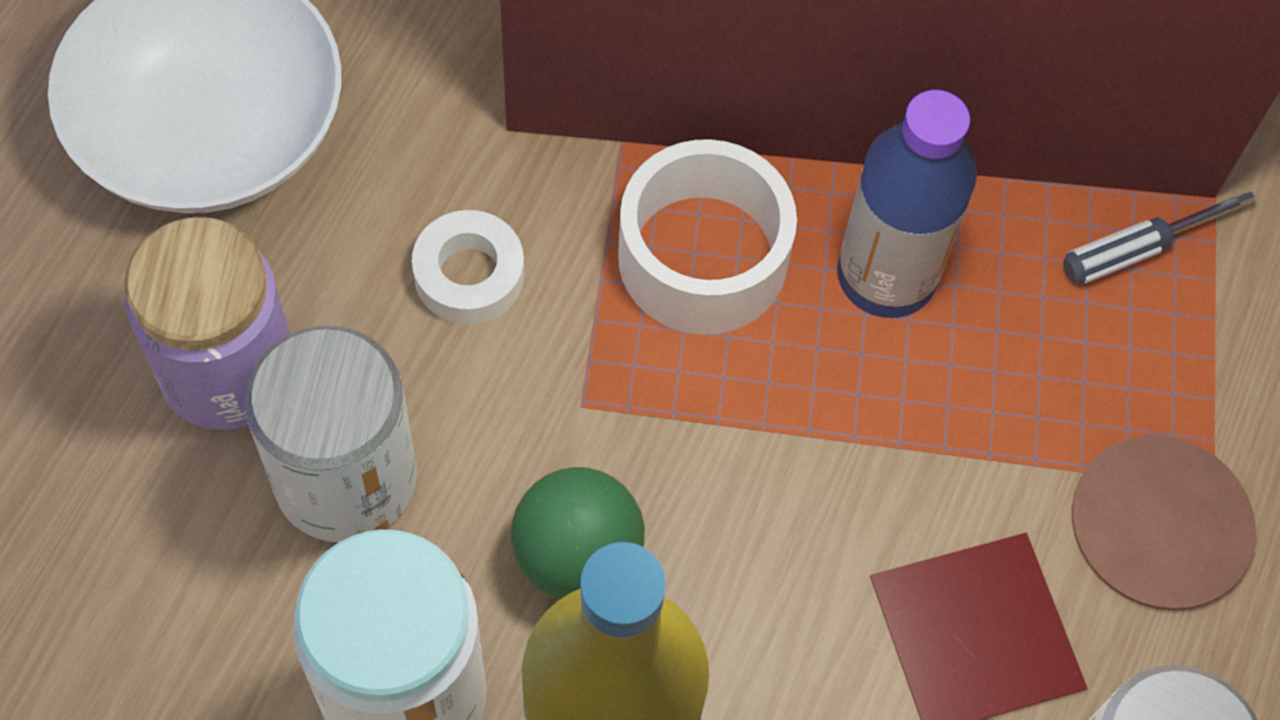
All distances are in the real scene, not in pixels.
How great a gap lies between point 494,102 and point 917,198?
278mm

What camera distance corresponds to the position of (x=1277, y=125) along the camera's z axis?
114.9 centimetres

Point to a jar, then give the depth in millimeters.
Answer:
(203, 316), 953 millimeters

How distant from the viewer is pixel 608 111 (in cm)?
110.0

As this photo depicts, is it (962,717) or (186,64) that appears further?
(186,64)

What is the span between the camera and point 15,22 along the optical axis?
45.20 inches

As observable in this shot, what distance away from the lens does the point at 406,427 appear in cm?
97.0

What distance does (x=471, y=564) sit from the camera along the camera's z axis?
3.355ft

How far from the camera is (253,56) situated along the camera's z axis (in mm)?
1135

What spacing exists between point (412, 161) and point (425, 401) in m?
0.146

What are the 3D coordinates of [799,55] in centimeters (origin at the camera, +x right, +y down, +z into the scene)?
(8.2, -15.7, 103.4)

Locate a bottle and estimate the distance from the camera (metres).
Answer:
(616,647), 0.728 metres

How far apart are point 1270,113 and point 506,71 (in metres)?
0.441

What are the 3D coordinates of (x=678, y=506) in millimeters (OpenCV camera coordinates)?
(20, 76, 1040)

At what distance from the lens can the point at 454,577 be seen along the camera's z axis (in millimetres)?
871

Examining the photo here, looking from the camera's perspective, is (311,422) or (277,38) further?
(277,38)

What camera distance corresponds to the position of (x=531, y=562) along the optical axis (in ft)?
3.196

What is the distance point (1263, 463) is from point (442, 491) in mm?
433

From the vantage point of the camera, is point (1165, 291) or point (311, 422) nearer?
point (311, 422)
